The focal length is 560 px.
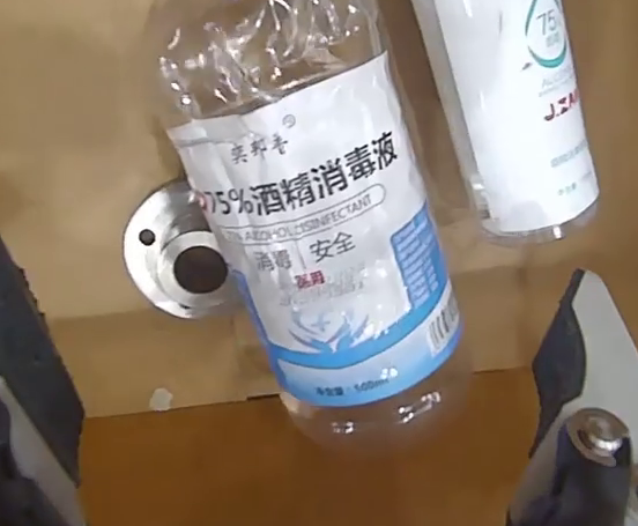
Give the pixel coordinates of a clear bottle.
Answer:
[279, 95]

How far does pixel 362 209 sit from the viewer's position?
0.14 meters

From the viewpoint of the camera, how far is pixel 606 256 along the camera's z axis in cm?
22.6

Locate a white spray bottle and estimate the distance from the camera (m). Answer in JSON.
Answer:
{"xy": [499, 14], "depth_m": 0.152}

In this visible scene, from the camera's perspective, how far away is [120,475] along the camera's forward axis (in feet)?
0.70

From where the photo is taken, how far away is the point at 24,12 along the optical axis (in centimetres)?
17.4

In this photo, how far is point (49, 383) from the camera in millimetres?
102

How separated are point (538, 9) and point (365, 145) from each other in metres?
0.06

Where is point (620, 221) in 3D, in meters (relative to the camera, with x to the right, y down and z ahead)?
(0.119, -0.016, 0.220)

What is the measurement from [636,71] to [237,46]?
0.484 feet

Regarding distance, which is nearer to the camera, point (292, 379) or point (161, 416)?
point (292, 379)

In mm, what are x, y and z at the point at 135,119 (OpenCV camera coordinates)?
(-65, -51, 191)

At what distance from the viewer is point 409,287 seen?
157mm

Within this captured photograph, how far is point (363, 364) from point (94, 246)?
0.12m

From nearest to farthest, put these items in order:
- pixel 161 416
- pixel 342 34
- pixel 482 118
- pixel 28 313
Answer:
pixel 28 313
pixel 342 34
pixel 482 118
pixel 161 416

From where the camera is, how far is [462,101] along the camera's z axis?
0.17 meters

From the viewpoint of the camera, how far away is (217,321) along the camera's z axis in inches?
8.81

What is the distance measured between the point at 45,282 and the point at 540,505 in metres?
0.20

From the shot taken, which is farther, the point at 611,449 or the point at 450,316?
the point at 450,316
